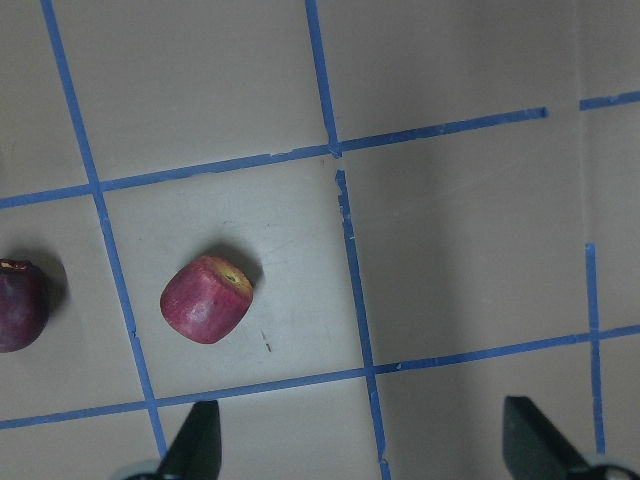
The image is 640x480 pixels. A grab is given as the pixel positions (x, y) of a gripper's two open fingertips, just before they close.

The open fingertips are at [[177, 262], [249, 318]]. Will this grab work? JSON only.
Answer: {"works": true}

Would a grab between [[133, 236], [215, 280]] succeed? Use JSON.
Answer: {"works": false, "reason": "finger_hits_object"}

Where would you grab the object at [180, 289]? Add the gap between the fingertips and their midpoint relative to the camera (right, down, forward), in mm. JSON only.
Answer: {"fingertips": [[171, 269], [244, 324]], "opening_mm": 90, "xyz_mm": [-115, 58, 458]}

